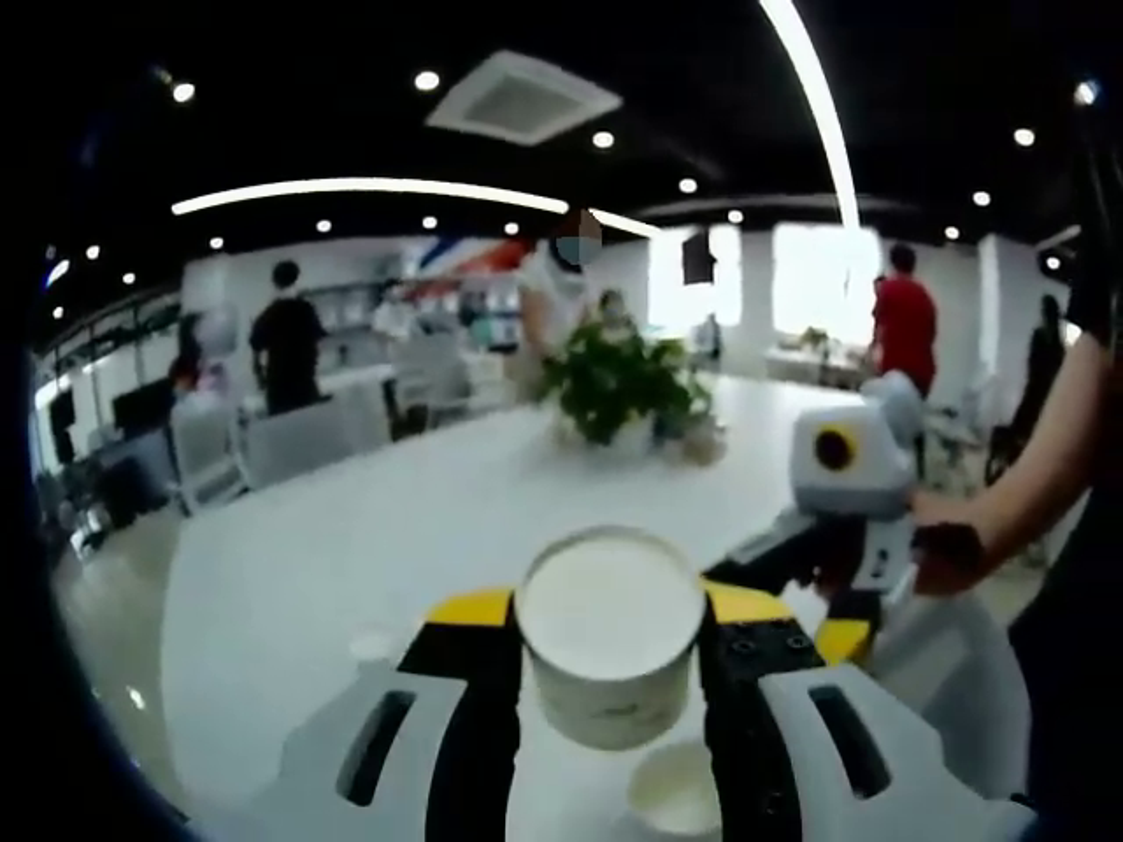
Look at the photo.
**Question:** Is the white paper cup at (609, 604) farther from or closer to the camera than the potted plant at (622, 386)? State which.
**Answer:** closer

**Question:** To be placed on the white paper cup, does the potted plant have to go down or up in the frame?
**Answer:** down

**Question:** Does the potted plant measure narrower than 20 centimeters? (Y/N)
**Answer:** N

